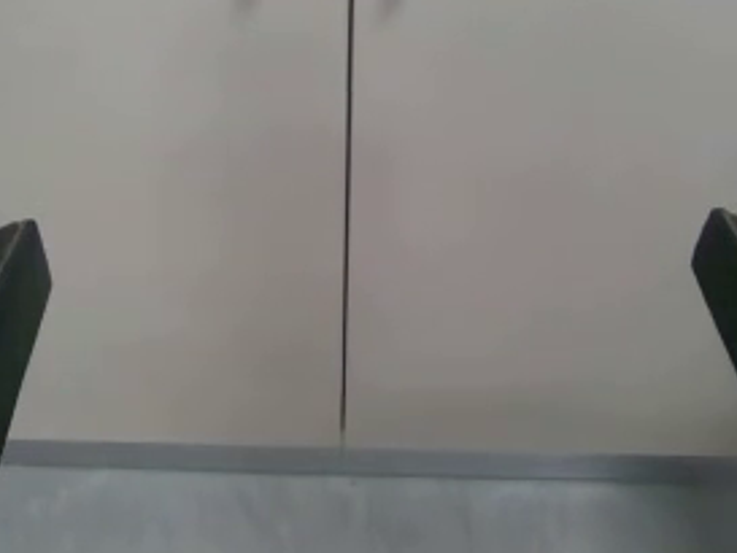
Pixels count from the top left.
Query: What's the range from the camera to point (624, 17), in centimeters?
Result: approximately 44.1 centimeters
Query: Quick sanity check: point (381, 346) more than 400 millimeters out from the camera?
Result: yes
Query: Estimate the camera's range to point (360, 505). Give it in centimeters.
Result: approximately 74.7 centimeters
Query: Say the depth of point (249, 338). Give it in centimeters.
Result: approximately 59.1 centimeters
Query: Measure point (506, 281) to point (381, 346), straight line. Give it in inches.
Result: approximately 3.8 inches
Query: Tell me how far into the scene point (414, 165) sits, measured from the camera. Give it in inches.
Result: approximately 19.6 inches
